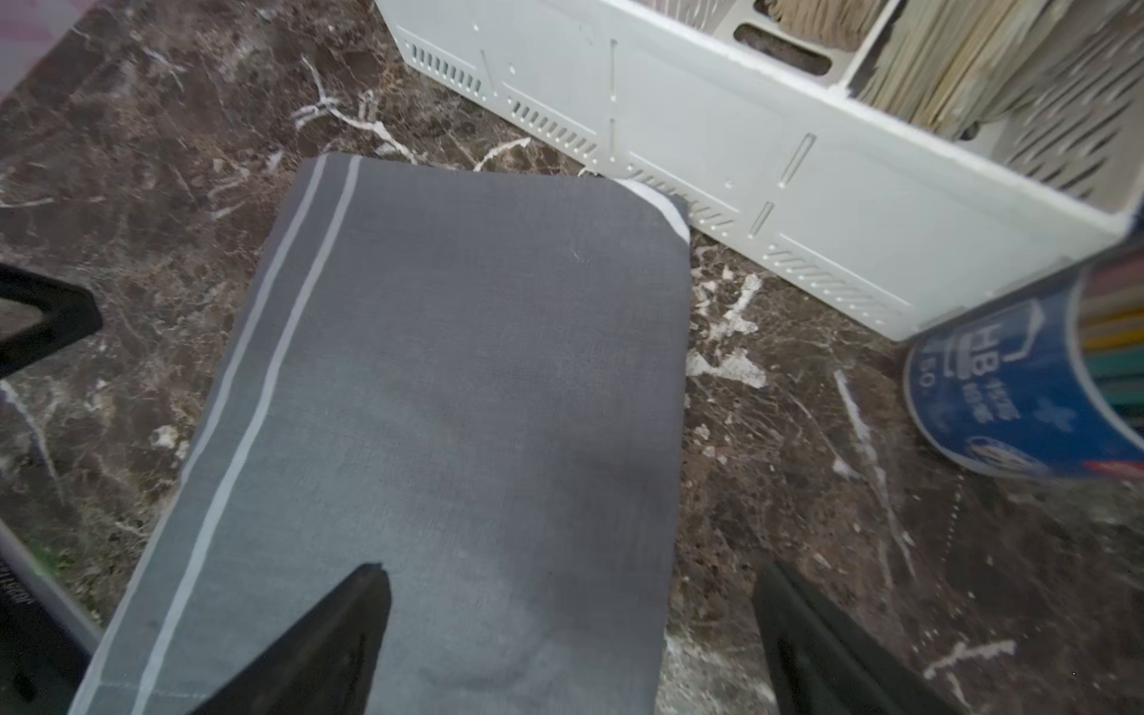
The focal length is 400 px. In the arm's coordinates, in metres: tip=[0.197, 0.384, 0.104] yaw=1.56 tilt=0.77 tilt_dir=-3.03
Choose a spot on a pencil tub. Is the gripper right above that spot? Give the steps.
Pencil tub: at (1020, 384)
Going straight down, the gripper lands at: (592, 542)
Gap right in the picture ≈ 0.145 m
Gap up in the picture ≈ 0.053 m
Picture right, in the arm's axes = (cos(yaw), sin(yaw)) = (cos(1.56), sin(1.56)) = (0.011, 1.000)
Picture up, in the arm's axes = (-sin(yaw), cos(yaw)) = (-1.000, 0.011)
Move = gap right · picture right + gap up · picture up = 0.145 · (0.011, 1.000) + 0.053 · (-1.000, 0.011) = (-0.051, 0.146) m
New position = tip + move = (0.197, 0.384) + (-0.051, 0.146) = (0.146, 0.530) m
Length of the move = √((-0.051)² + 0.146²) = 0.155 m
Lined up (within 0.02 m)? 0.155 ≥ 0.02, so no
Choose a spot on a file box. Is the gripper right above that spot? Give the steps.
File box: at (681, 123)
Going straight down, the gripper lands at: (592, 542)
Gap right in the picture ≈ 0.042 m
Gap up in the picture ≈ 0.156 m
Picture right, in the arm's axes = (cos(yaw), sin(yaw)) = (cos(1.56), sin(1.56)) = (0.011, 1.000)
Picture up, in the arm's axes = (-sin(yaw), cos(yaw)) = (-1.000, 0.011)
Move = gap right · picture right + gap up · picture up = 0.042 · (0.011, 1.000) + 0.156 · (-1.000, 0.011) = (-0.156, 0.044) m
New position = tip + move = (0.197, 0.384) + (-0.156, 0.044) = (0.041, 0.428) m
Length of the move = √((-0.156)² + 0.044²) = 0.162 m
Lined up (within 0.02 m)? 0.162 ≥ 0.02, so no
